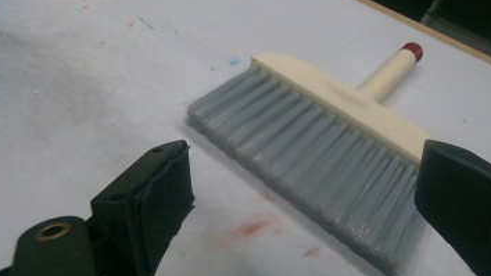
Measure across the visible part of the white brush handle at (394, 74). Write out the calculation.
Real size ≈ 2.1 cm
Opposite edges: (385, 64), (401, 81)
Size in the image = √((401 - 385)² + (81 - 64)²) = 23 px
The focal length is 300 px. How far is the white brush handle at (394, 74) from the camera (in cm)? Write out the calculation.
Distance = focal length · real size / size in the image = 300 · 2.1 / 23 = 27.4 cm
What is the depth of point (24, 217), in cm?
13.0
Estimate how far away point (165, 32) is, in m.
0.26
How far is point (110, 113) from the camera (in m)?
0.18
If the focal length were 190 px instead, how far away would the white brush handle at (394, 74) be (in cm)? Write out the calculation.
Distance = focal length · real size / size in the image = 190 · 2.1 / 23 = 17.3 cm
